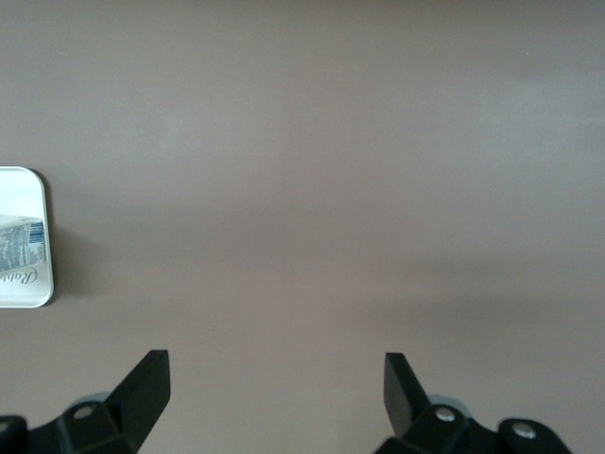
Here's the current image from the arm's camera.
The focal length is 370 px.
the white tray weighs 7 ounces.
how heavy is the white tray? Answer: the white tray weighs 7 ounces.
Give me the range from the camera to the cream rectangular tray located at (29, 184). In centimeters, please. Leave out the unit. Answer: 55.2
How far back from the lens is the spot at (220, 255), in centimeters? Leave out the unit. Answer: 57.3
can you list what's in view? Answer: there's a white tray with a printed packet in it at the left edge, two black gripper fingers at the bottom, and a plain greyish surface.
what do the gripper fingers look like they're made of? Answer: they look like black plastic or coated metal with silver screws.
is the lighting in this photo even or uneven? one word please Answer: uneven
